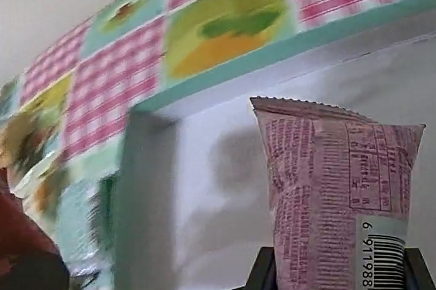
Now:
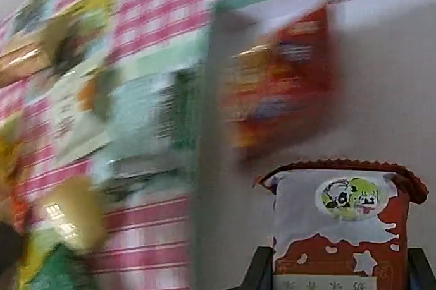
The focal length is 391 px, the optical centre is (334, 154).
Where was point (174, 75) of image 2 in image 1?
[102, 181]
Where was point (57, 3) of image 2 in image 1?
[21, 97]
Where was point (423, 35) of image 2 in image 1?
hidden
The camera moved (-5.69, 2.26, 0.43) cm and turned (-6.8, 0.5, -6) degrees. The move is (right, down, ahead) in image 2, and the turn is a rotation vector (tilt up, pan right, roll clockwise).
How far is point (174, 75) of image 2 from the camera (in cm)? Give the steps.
In image 1: (102, 181)
Lens distortion: too large to triangulate
Depth by eye ≈ 21.5 cm
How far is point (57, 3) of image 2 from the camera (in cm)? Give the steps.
In image 1: (21, 97)
Lens distortion: too large to triangulate
Depth by eye ≈ 34.2 cm
